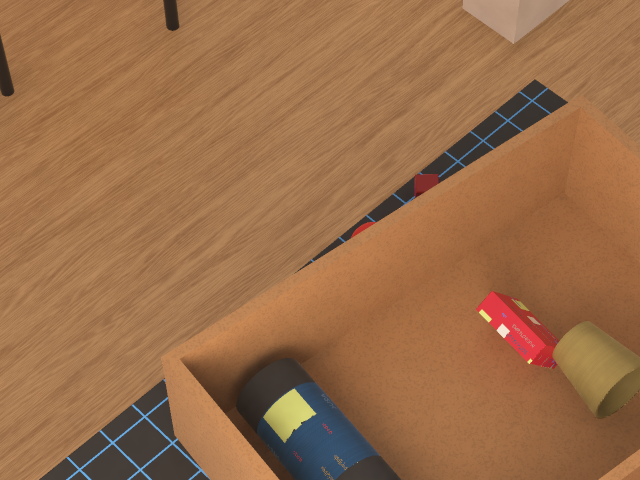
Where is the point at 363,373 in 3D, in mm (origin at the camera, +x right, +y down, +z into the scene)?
(51, 156, 1863)

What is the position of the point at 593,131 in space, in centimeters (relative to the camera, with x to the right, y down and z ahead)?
(32.4, -12.8, 188.5)

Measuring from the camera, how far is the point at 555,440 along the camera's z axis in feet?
5.936

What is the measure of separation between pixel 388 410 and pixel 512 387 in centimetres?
14.8

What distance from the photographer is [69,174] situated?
3.179m

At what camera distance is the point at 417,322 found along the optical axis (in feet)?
6.246

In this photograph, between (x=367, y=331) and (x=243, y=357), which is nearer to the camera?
(x=243, y=357)

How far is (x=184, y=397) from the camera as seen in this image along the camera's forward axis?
5.544 ft

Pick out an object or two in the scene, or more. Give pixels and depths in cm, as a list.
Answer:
- cup (598,368): 177.6 cm

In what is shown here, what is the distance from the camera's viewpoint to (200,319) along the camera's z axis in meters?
2.975

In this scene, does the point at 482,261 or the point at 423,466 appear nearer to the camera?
the point at 423,466

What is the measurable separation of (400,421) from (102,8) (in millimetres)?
1855

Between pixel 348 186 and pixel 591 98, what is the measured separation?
551mm

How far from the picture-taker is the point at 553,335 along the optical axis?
6.129 ft

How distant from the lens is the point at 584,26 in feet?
11.160

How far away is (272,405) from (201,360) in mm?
97

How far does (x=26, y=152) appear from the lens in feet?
10.541

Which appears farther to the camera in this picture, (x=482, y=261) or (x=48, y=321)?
(x=48, y=321)
